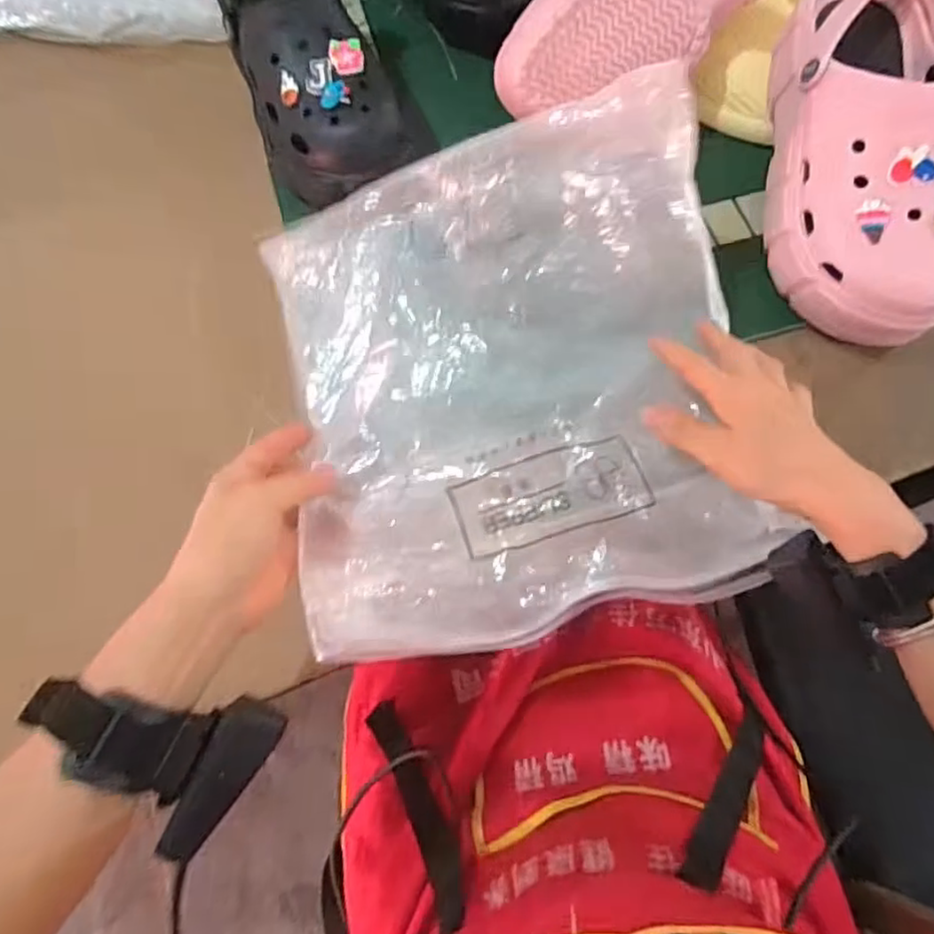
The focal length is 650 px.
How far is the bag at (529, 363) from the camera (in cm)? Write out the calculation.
Edge pixels: (438, 151), (559, 628)
True size ~ 30.3 cm
Apparent size = sqrt((559 - 438)**2 + (628 - 151)**2) = 492 px
Depth = focal length * true size / apparent size = 650 * 30.3 / 492 = 40.0 cm
